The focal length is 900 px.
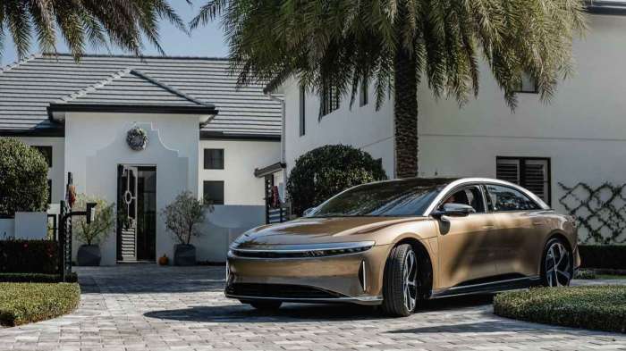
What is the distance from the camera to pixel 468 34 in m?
15.6

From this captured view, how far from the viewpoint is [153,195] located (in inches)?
1041

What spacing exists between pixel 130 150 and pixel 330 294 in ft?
59.0

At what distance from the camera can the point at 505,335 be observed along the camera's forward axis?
24.5 ft

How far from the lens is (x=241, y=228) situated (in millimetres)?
25531

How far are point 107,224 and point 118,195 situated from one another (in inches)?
49.4

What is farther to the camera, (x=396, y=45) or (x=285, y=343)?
(x=396, y=45)

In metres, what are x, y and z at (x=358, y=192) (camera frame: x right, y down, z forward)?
(0.53, 0.20, 10.65)

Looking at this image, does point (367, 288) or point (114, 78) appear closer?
point (367, 288)

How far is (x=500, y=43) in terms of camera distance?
52.0ft

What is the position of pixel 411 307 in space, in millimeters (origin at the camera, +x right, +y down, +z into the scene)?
(991, 1328, 9070)

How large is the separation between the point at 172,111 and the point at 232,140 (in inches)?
208

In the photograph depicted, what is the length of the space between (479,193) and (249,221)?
15867 mm

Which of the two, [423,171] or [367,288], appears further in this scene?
[423,171]

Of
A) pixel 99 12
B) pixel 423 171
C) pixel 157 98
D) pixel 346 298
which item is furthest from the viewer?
pixel 157 98

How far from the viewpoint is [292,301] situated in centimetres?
883

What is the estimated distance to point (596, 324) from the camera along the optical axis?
7832mm

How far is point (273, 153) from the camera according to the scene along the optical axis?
32438 mm

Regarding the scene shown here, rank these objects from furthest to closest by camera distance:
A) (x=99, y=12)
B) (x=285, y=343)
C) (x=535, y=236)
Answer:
(x=99, y=12)
(x=535, y=236)
(x=285, y=343)

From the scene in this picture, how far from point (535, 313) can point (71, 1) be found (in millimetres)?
10440

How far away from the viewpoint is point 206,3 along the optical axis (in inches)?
674

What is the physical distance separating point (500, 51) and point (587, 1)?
16.4 ft

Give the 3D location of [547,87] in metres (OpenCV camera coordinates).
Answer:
(4.47, -1.68, 17.20)
